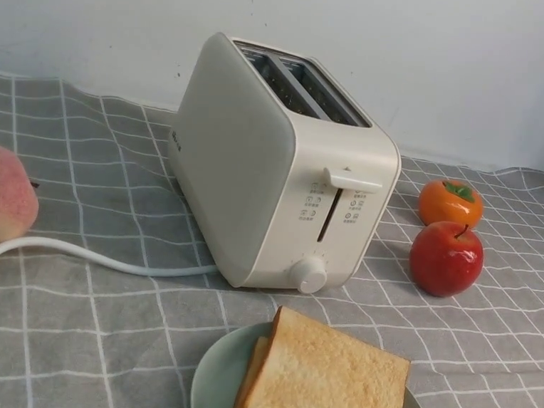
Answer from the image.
- the apple @ 448,251 - width (cm): 7.5
- the plate @ 223,364 depth from viewpoint (cm): 44.0
- depth to the toaster @ 283,157 (cm): 46.8
- depth reading for the toast @ 325,397 (cm): 42.1
- the apple @ 448,251 observed depth (cm): 63.5
